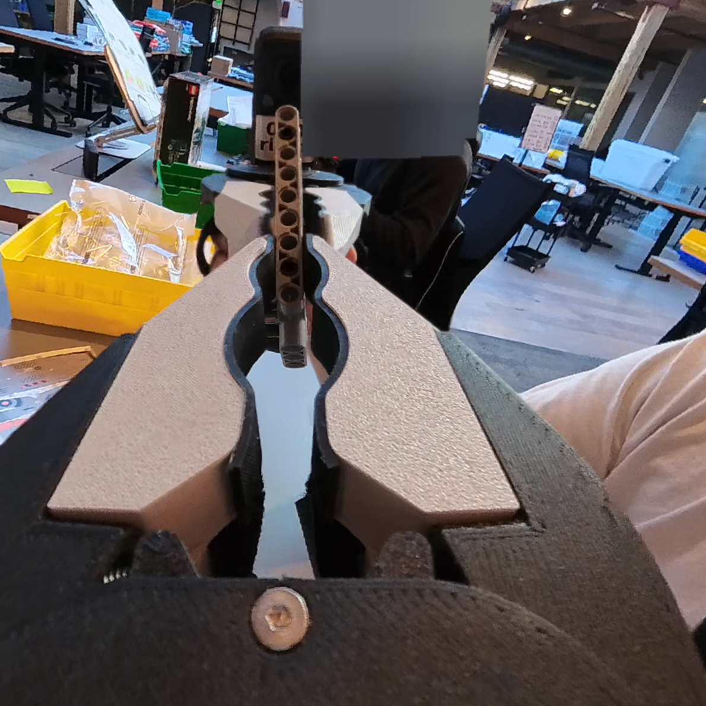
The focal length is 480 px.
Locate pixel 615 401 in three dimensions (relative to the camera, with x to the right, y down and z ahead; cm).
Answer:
(19.7, 3.0, 40.9)

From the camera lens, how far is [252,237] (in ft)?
0.579

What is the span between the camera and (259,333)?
0.108 meters

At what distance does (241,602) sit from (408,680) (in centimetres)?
1.8

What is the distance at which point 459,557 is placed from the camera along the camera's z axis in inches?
2.59

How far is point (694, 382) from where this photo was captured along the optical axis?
38.0 cm

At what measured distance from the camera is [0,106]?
387.4 centimetres

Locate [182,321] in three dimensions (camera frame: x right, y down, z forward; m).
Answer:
(-0.036, -0.007, 0.095)

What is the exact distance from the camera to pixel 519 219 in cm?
126.5

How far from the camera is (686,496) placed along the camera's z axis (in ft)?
1.222

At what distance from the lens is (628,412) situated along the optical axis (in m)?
0.409

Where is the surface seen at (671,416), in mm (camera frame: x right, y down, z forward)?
(223, 38, 387)

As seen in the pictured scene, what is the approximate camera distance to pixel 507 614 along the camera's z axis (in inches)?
2.27

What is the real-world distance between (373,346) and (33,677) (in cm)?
6.6
